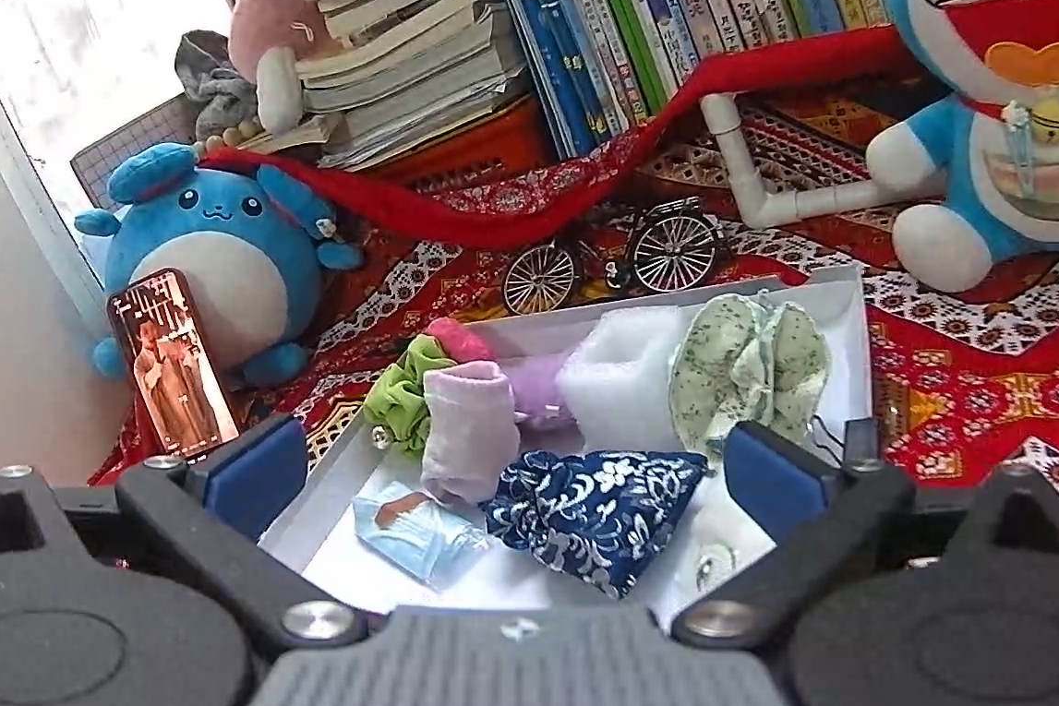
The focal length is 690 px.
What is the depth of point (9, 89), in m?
0.53
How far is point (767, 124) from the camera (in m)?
0.48
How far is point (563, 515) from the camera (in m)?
0.28
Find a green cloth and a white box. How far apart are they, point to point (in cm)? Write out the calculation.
Green cloth: at (393, 403), depth ≈ 39.1 cm
White box: at (311, 537), depth ≈ 36.3 cm
Gap across the image ≈ 9.0 cm
Depth gap = 39.1 - 36.3 = 2.8 cm
Total distance = √(gap across the image² + depth gap²) = √(9.0² + 2.8²) = 9.4 cm
